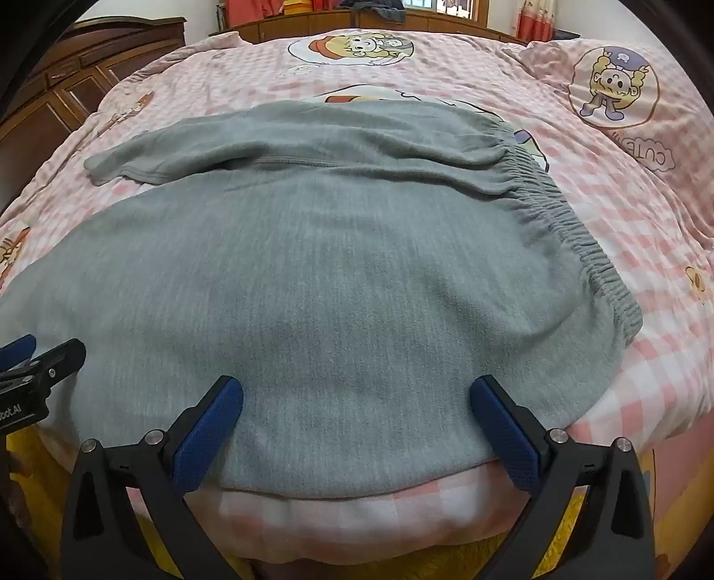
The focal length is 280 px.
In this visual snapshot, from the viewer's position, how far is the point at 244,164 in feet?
0.557

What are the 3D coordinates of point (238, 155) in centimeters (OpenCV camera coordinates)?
(-8.8, -10.6, 16.7)

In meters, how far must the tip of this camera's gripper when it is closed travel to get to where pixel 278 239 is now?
0.078

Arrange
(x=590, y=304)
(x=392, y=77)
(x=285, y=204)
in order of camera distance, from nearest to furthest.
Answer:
(x=590, y=304) < (x=285, y=204) < (x=392, y=77)

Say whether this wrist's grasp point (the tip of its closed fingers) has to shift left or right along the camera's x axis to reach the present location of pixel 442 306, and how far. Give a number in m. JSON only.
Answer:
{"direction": "right", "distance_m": 0.033}

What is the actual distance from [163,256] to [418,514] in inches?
6.84

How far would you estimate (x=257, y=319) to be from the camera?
106 mm

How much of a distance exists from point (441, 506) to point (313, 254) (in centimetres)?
11.6

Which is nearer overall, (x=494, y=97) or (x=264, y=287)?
(x=264, y=287)

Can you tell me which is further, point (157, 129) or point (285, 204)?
point (157, 129)

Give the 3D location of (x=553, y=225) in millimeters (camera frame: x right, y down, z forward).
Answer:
(116, -44, 129)

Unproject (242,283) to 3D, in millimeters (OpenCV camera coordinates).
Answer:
(-52, -7, 115)

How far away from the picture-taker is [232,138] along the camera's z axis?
0.672 ft

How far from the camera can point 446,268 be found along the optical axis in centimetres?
11.9

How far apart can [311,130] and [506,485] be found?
0.248 m

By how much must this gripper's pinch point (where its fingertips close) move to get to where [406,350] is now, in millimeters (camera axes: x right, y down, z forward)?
(17, -18, -29)

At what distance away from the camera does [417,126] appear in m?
0.208

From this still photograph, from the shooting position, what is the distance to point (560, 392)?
86 mm

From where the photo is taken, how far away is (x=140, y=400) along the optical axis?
3.32 inches

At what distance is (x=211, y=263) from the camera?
12.3 cm

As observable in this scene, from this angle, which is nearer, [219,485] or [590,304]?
[219,485]

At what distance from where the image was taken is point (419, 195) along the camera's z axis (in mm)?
152

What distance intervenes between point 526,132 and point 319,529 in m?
0.413

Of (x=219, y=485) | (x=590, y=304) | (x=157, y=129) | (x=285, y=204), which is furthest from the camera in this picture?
(x=157, y=129)

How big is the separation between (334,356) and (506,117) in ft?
1.272

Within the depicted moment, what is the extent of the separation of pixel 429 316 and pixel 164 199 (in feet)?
0.651

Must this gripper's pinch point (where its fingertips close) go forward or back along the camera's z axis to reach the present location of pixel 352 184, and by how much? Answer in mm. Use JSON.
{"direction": "forward", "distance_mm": 26}
